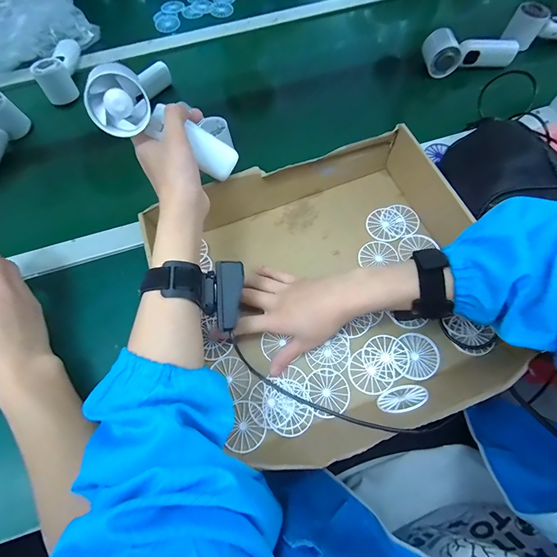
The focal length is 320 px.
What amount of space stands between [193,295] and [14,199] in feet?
1.533

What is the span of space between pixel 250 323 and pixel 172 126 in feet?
0.700

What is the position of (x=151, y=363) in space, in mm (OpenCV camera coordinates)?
(-100, 67, 251)

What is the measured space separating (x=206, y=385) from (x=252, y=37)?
2.405 ft

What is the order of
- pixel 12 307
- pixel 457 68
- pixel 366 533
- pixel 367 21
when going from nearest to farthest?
pixel 366 533, pixel 12 307, pixel 457 68, pixel 367 21

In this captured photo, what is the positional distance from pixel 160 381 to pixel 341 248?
28.2cm

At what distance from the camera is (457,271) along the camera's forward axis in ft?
0.934

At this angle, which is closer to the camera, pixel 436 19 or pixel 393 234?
pixel 393 234

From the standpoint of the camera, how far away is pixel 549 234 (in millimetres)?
250

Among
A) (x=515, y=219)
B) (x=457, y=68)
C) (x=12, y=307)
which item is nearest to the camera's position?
(x=515, y=219)

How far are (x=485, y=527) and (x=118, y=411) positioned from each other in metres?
0.342

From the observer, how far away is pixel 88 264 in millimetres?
439

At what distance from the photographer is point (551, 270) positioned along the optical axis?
9.72 inches

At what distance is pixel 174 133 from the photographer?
1.009 ft

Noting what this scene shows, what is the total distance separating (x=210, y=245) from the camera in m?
0.443

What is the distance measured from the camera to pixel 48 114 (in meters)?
0.593

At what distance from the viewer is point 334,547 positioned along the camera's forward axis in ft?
0.915

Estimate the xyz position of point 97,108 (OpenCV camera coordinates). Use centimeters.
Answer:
(-16.9, -15.9, 29.9)

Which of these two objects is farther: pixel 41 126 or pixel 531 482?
pixel 41 126

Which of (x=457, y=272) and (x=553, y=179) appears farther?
(x=553, y=179)

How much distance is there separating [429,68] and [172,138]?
0.521 meters

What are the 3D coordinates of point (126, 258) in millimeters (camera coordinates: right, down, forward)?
(-220, -30, 462)

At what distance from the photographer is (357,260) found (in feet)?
1.370
